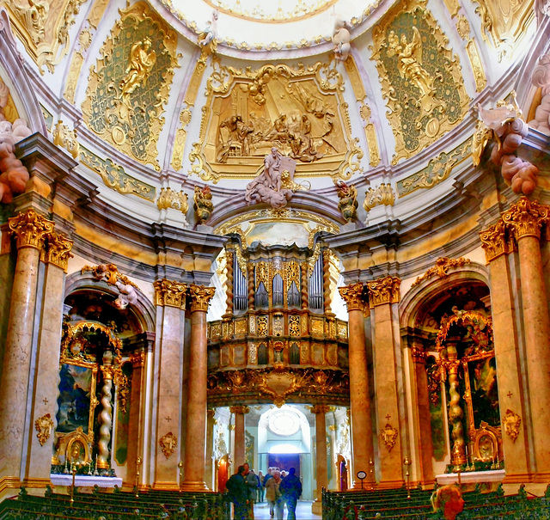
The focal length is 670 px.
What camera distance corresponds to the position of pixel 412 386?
647 inches

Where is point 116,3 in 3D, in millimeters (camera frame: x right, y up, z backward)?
(-4068, 6592, -17250)

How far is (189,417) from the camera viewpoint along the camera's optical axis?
17.0m

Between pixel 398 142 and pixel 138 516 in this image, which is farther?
pixel 398 142

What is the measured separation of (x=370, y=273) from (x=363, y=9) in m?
7.51

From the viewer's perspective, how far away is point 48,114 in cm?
1550

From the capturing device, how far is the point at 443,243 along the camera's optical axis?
53.8 ft

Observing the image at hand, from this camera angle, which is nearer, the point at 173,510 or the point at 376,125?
the point at 173,510

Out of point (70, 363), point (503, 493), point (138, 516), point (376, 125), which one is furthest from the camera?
point (376, 125)

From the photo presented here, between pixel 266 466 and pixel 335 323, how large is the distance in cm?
1215

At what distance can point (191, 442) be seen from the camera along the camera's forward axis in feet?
55.1

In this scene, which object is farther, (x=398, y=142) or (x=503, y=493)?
(x=398, y=142)

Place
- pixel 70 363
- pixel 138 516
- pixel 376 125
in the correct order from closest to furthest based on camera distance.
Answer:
pixel 138 516 → pixel 70 363 → pixel 376 125

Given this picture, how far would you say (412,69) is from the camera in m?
18.1

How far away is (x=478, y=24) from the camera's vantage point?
16094 millimetres

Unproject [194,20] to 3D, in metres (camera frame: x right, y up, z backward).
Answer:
(-2.30, 6.85, -19.22)

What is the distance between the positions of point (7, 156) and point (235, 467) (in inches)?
458

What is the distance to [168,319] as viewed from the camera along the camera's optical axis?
17312 millimetres

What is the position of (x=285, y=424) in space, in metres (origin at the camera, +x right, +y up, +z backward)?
(0.48, -7.31, -29.94)

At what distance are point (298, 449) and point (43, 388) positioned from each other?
18.2 metres

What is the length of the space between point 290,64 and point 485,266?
897cm

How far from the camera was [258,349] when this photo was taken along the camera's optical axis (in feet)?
62.4

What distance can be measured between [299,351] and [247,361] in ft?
4.86
